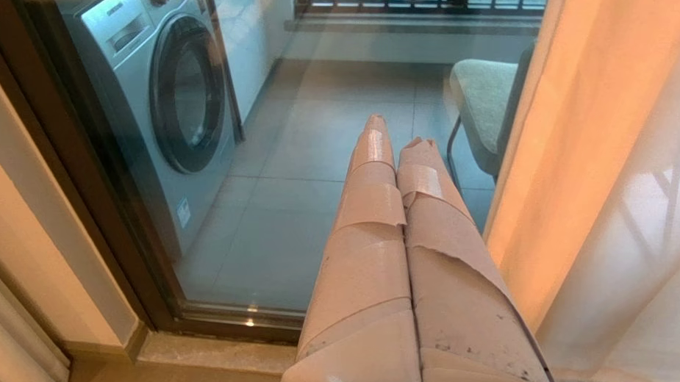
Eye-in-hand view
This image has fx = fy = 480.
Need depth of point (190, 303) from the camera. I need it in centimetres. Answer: approximately 129.3 cm
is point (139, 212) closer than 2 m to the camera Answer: yes
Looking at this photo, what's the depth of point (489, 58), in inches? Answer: approximately 27.6 in
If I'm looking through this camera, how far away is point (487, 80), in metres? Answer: approximately 0.724 m
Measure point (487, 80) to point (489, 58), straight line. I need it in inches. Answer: approximately 1.4 in
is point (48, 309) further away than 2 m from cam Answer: no
